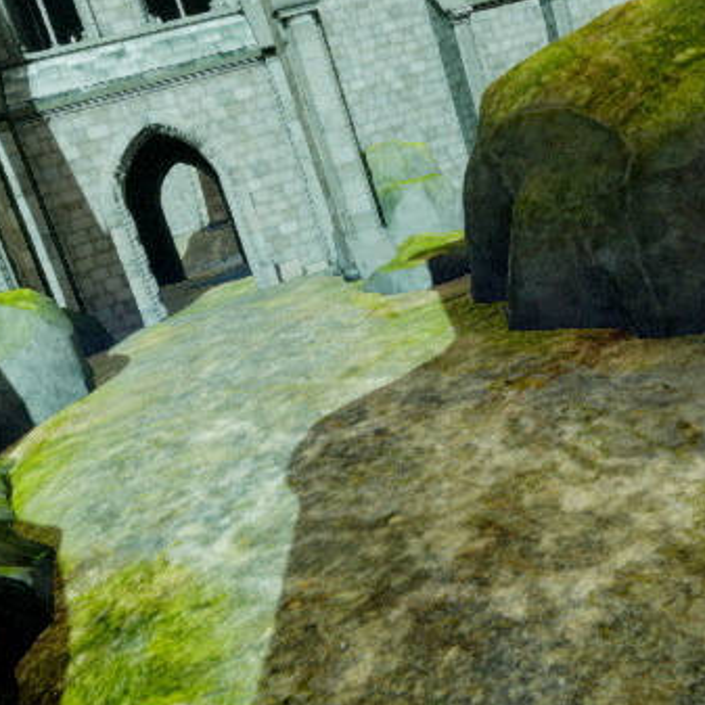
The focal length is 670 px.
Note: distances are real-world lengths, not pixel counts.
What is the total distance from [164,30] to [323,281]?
784 centimetres

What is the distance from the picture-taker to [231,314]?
15073 mm

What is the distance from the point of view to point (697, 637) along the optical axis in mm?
2877

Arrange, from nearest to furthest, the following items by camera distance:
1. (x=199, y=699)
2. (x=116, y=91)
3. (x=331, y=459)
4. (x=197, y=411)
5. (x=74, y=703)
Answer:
(x=199, y=699)
(x=74, y=703)
(x=331, y=459)
(x=197, y=411)
(x=116, y=91)

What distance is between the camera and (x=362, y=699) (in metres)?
3.26

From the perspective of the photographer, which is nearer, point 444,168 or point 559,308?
point 559,308

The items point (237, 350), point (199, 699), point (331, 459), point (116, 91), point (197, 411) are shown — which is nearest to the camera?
point (199, 699)

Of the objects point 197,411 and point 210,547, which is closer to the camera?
point 210,547

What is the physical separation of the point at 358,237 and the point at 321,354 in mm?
5221

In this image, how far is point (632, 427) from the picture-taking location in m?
4.62

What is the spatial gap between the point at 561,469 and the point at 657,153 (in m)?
3.36

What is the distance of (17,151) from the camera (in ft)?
52.0

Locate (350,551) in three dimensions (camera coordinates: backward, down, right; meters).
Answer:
(-4.43, 1.21, 0.01)

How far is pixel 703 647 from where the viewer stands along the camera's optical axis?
9.25 feet

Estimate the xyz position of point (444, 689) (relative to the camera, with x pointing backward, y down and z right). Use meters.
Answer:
(-3.13, 1.44, 0.42)

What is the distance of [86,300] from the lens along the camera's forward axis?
676 inches

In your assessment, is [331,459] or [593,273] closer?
[331,459]

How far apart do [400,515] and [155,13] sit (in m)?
27.1

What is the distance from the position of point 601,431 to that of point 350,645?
2261 mm

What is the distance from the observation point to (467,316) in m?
8.68

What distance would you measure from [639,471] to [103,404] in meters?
8.48

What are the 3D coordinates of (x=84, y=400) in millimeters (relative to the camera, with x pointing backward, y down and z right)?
(-11330, 681, -4237)

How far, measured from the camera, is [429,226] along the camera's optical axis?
14.4 m
